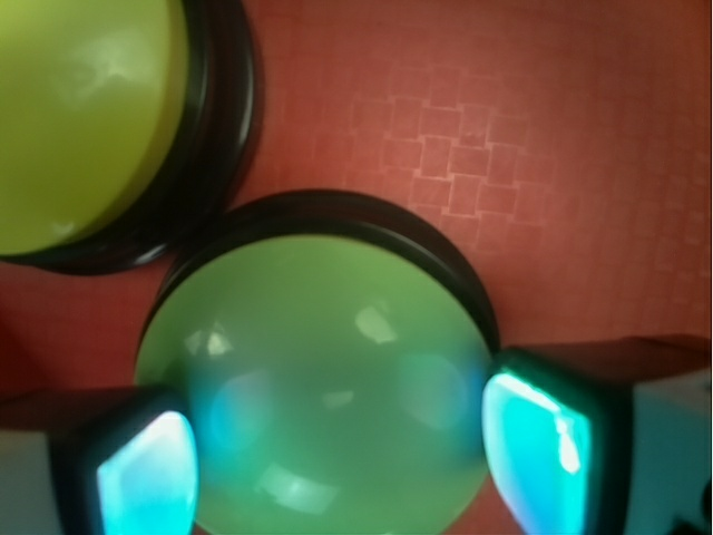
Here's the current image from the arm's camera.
> Checking: how far is the dome located at column 322, row 379 from my camera right now?
A. 3.4 cm B. 24.0 cm C. 6.5 cm D. 12.5 cm
C
> In the actual world, the spot at column 61, row 154 is how far from the dome located at column 322, row 379?
A. 6.0 cm B. 13.2 cm C. 19.7 cm D. 8.9 cm
A
> closer one? the spot at column 61, row 154 / the spot at column 384, row 103
A. the spot at column 384, row 103 B. the spot at column 61, row 154
B
> Distance, the spot at column 384, row 103 to the spot at column 72, row 278?
A. 2.3 cm B. 9.5 cm C. 19.5 cm D. 4.6 cm
B
> How far back from the lens is the spot at column 72, row 278?
A. 6.5 cm B. 9.7 cm
B
> How much distance separates the camera from the spot at column 544, row 300?
A. 4.8 cm B. 9.7 cm
B
> If I drew a straight line from the spot at column 419, row 231 to the spot at column 584, row 315, how long would it be?
A. 10.2 cm B. 5.8 cm
B
